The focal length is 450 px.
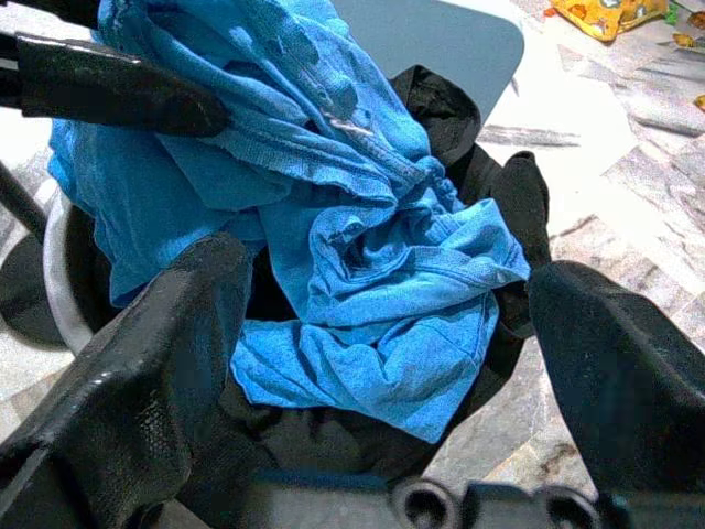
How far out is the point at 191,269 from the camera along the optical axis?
81 mm

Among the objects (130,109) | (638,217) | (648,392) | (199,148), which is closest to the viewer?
(648,392)

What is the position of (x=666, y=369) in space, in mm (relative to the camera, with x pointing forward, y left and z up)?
(62, -44, -15)

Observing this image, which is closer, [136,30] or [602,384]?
[602,384]

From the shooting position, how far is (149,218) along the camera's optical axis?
210 mm

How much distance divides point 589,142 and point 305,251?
1.178 meters

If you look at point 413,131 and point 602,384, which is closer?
point 602,384

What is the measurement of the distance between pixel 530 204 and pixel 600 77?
1293 millimetres

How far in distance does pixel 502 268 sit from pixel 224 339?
0.601 feet

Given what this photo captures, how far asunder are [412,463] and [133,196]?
0.636 ft

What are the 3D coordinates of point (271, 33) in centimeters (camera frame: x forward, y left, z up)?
(18.6, 3.5, 9.6)

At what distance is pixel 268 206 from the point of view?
0.713ft

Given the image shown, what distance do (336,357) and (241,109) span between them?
4.93 inches

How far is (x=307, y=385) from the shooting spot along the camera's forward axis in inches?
9.03

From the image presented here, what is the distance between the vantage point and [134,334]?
0.208 feet

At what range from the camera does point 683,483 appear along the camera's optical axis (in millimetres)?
64

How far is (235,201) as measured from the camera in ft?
0.683

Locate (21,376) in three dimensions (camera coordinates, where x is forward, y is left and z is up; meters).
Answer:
(0.739, 0.557, -0.190)

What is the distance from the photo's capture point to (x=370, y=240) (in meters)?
0.236

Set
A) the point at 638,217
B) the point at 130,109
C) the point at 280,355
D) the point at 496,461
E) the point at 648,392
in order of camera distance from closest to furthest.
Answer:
the point at 648,392 → the point at 130,109 → the point at 280,355 → the point at 496,461 → the point at 638,217

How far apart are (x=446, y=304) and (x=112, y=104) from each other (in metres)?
0.171

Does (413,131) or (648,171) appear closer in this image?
(413,131)

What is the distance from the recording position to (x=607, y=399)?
75mm
